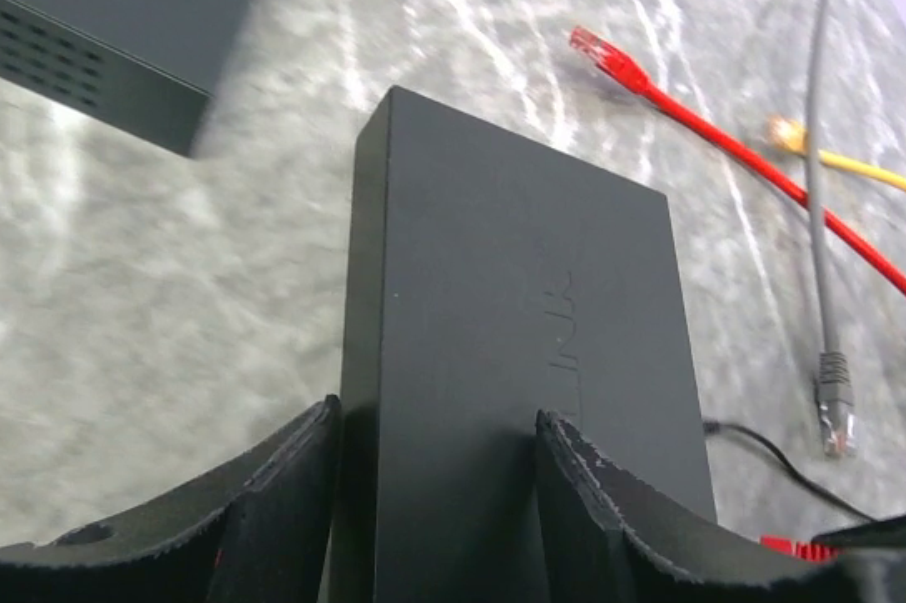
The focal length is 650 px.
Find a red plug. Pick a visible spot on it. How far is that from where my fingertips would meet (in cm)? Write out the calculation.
Where the fingertips would meet: pixel (436, 423), depth ≈ 14.9 cm
Red plug: pixel (615, 62), depth ≈ 26.4 cm
Forward = object depth - fingertip depth = 26.4 - 14.9 = 11.5 cm
Right of the fingertips ≈ 6.8 cm
Down from the fingertips ≈ -13.3 cm
Total distance = √(forward² + right² + down²) = √(11.5² + 6.8² + (-13.3)²) = 18.9 cm
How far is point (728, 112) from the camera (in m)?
0.316
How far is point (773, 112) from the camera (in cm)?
34.4
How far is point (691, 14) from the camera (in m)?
0.332
